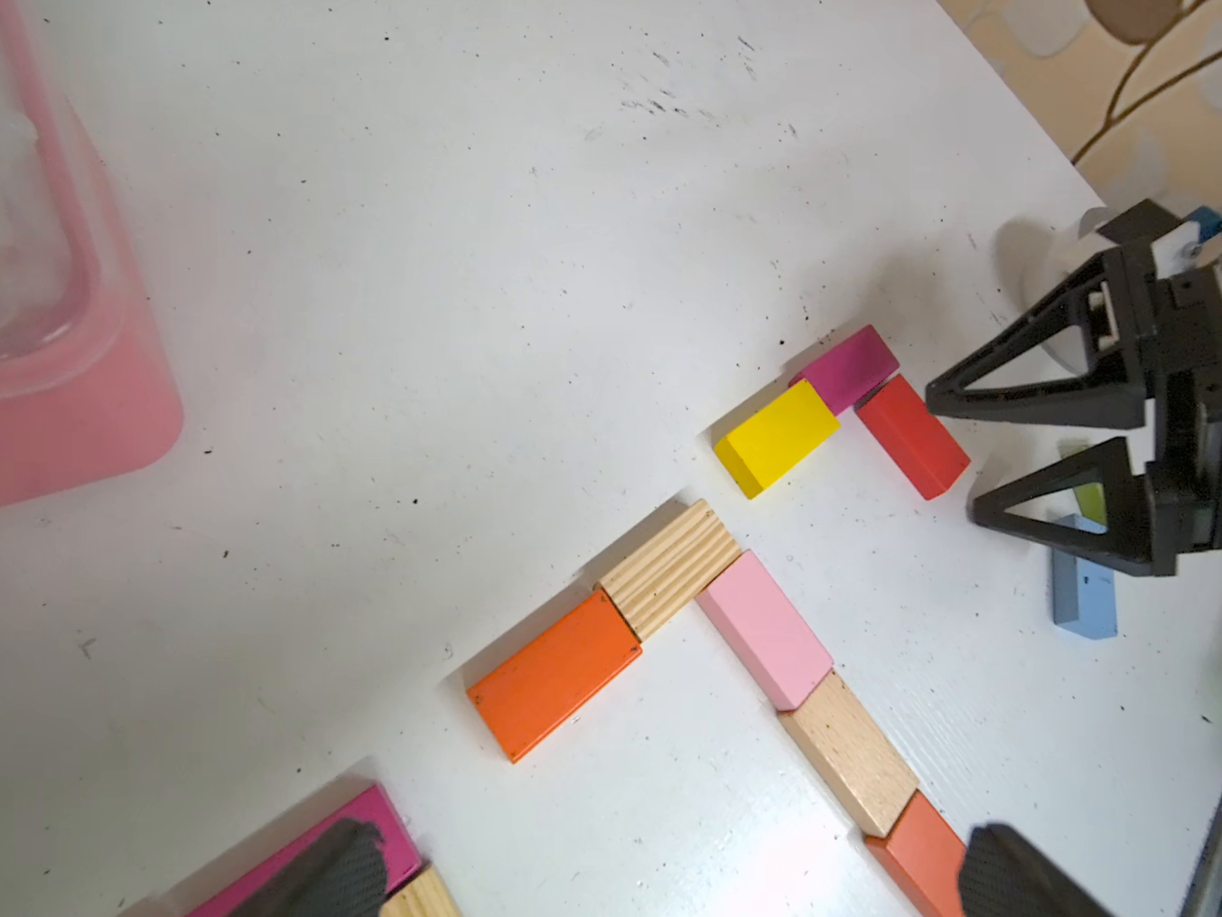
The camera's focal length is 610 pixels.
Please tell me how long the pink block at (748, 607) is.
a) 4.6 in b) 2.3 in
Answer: b) 2.3 in
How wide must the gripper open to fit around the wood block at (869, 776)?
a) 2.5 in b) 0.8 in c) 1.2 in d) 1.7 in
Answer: c) 1.2 in
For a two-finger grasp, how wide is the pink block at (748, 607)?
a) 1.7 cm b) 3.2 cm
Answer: b) 3.2 cm
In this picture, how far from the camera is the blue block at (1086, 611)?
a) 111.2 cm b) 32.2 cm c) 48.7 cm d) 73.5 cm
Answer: b) 32.2 cm
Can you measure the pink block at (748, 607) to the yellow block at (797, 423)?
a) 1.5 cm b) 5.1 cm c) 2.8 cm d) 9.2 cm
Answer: d) 9.2 cm
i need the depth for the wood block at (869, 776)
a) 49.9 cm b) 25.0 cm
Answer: b) 25.0 cm
